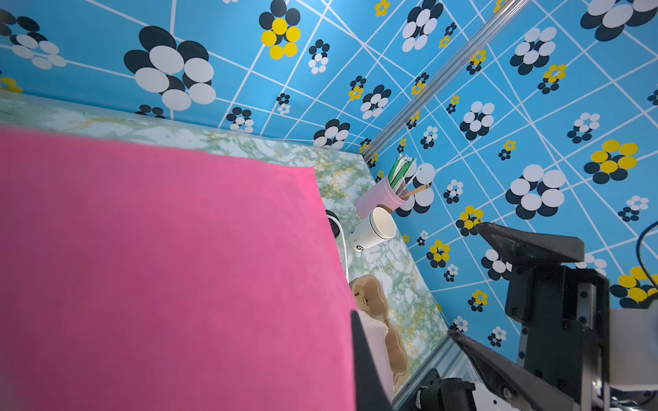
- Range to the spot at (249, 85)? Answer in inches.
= 22.7
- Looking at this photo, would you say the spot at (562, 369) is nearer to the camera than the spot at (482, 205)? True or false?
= true
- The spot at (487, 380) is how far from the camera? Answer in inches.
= 7.6
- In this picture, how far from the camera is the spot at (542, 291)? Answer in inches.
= 8.6
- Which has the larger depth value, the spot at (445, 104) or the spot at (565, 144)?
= spot at (445, 104)
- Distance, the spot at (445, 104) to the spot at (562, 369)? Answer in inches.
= 31.8
